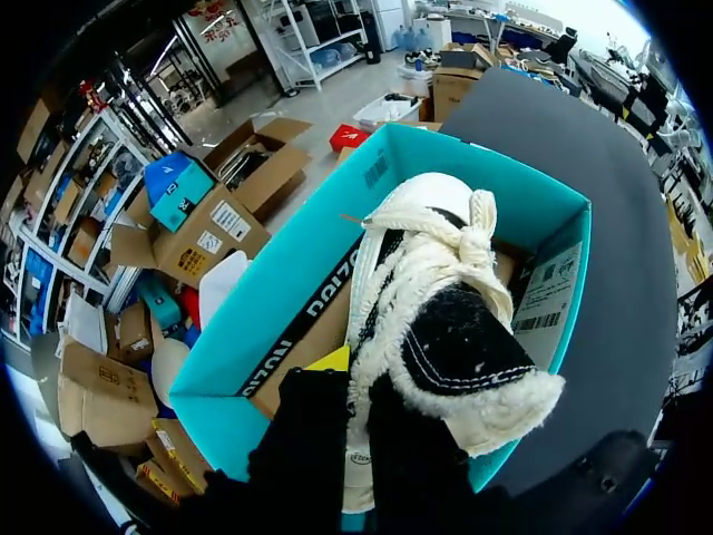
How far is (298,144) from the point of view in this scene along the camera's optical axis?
5.919 ft

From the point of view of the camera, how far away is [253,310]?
0.184 meters

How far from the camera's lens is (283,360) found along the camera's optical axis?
0.247 meters

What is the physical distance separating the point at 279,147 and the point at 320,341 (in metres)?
1.460

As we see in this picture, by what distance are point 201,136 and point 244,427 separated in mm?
3617

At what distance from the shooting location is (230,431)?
0.155 m

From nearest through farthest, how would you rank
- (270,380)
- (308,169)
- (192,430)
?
(192,430) → (270,380) → (308,169)

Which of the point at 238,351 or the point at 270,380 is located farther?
the point at 270,380

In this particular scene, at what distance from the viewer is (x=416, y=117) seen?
135.9 cm

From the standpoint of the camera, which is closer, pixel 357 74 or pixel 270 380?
pixel 270 380

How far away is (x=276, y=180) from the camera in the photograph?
1.192m

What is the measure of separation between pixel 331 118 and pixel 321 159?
62.1cm

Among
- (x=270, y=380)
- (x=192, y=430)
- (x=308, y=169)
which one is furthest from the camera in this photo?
(x=308, y=169)

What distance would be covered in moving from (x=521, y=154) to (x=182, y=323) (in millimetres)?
1484

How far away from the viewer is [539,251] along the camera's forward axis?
0.667 feet

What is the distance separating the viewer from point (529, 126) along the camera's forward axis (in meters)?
0.364

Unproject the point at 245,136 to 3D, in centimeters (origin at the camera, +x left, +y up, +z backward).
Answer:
(82.4, 90.9, -139.7)

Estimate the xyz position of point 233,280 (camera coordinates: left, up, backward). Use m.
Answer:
(0.549, -0.082, -0.926)

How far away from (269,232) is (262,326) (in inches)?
51.54

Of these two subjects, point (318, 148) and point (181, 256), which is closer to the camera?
point (181, 256)

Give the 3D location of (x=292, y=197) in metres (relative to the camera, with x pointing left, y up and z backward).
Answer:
(0.446, 0.427, -1.499)

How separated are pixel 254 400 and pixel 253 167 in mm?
1391

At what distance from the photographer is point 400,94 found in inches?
54.73
